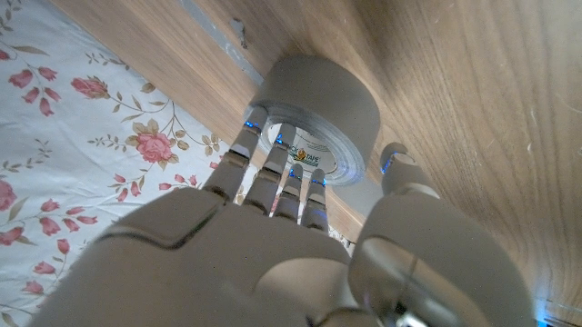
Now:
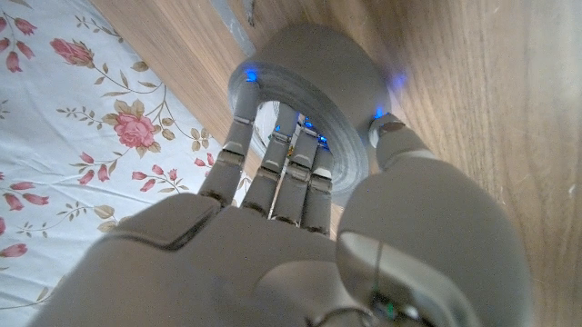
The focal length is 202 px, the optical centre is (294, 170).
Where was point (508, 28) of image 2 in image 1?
out of view
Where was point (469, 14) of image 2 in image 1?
out of view
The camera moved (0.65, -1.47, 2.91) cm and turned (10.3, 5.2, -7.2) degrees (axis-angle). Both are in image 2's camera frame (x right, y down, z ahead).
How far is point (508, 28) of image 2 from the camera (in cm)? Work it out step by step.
In image 1: out of view, so can't triangulate
Estimated depth ≈ 7.3 cm
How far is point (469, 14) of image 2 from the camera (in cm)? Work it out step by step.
In image 1: out of view, so can't triangulate
Estimated depth ≈ 7.5 cm
